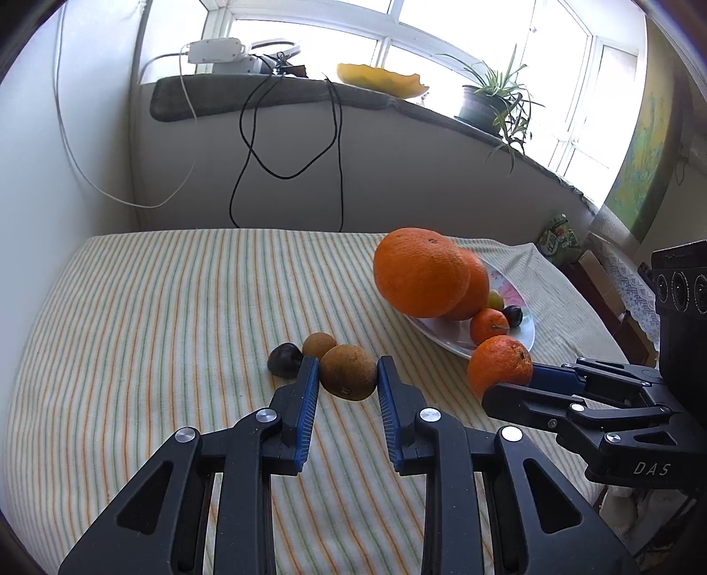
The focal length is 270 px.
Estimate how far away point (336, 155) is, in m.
0.460
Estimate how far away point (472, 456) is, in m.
0.064
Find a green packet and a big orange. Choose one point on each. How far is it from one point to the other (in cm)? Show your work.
Green packet: at (558, 244), depth ≈ 72.8 cm
Big orange: at (420, 272), depth ≈ 17.3 cm
Gap in the image plane ≈ 70.3 cm
Depth gap = 72.8 - 17.3 = 55.5 cm
Distance = sqrt(gap in the image plane^2 + depth gap^2) = sqrt(70.3^2 + 55.5^2) = 89.6 cm
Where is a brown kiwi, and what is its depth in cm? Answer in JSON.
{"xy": [347, 370], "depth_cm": 11.3}
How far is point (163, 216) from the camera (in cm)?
42.6
